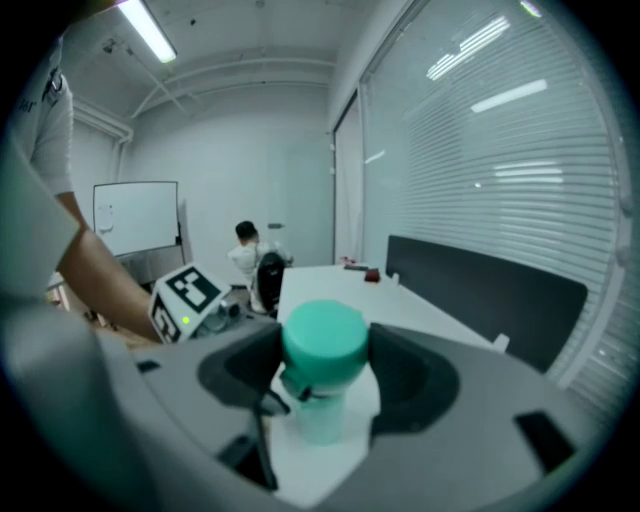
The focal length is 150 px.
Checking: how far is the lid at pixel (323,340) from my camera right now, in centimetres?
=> Around 8.0 cm.
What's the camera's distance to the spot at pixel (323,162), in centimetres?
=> Depth: 196.9 cm.
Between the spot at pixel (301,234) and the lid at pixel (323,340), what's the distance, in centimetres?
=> About 212.7 cm apart.
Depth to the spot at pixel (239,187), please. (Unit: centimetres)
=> 199.3 cm or so.
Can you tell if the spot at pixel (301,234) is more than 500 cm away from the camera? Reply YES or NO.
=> NO
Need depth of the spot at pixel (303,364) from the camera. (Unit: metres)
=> It's 0.074 m away.
